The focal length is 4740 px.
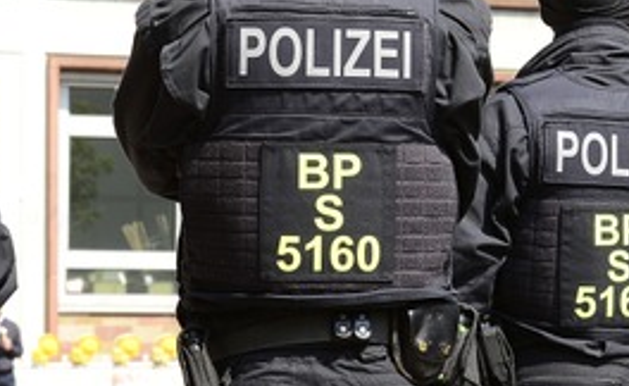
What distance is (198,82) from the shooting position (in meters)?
9.09

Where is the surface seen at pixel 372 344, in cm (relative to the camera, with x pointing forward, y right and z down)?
(900, 11, 29)

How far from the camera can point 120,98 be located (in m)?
9.32

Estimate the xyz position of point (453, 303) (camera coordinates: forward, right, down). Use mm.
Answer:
(9238, 271, 216)

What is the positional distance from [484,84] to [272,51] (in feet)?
1.67

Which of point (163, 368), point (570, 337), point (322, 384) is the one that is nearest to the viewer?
point (322, 384)

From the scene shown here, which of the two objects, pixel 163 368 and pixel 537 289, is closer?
pixel 537 289

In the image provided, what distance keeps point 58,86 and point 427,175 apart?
36.8 metres

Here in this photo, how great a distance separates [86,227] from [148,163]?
36.8 metres

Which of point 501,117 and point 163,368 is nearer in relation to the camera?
point 501,117

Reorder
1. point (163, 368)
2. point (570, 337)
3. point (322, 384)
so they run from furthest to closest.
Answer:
point (163, 368)
point (570, 337)
point (322, 384)

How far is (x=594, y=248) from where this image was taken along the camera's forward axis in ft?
37.4

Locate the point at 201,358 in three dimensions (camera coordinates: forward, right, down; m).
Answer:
(8.96, -0.21, 0.31)

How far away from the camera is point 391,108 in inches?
360

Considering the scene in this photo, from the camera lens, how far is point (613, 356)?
1126 centimetres

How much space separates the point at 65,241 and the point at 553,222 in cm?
3450

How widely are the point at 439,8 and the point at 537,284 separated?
2176mm

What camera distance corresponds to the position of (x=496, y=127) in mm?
11537

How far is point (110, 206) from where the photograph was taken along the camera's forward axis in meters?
46.3

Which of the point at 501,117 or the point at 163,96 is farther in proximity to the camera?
the point at 501,117

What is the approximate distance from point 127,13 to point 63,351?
11.6 feet

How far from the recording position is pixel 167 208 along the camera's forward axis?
46.4 meters

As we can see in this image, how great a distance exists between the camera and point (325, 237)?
29.7 feet
